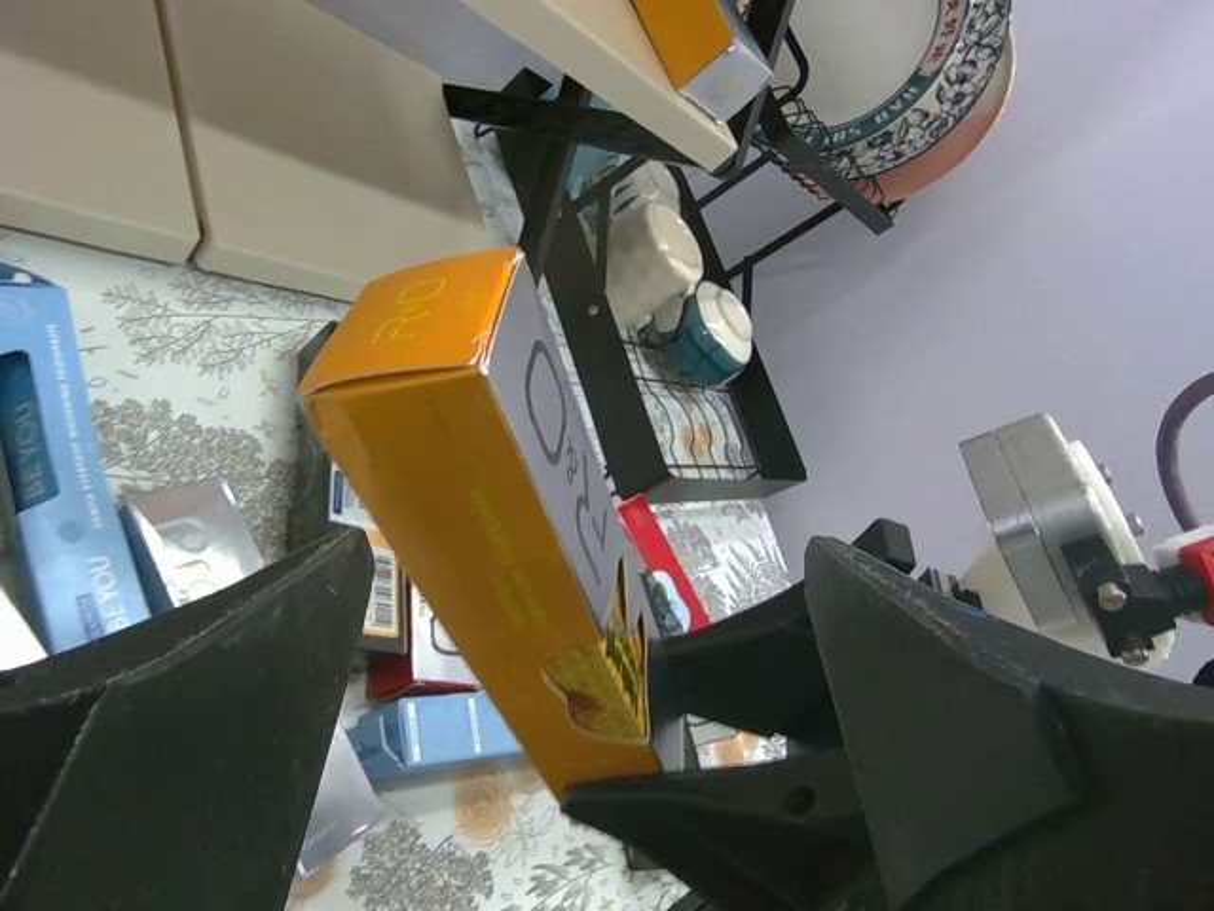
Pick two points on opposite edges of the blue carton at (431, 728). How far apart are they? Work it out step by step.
True size ≈ 3.2 cm
Edges: (426, 698), (439, 765)
Apparent size = √((439 − 426)² + (765 − 698)²) = 68 px
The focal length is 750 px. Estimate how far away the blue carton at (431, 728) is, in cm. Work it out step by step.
Depth = focal length × true size ÷ apparent size = 750 × 3.2 ÷ 68 = 35.3 cm
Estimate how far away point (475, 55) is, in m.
0.644
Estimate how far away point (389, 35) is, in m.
0.598
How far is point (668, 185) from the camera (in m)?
0.786
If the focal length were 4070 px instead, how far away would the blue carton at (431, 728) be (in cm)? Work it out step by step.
Depth = focal length × true size ÷ apparent size = 4070 × 3.2 ÷ 68 = 191.5 cm
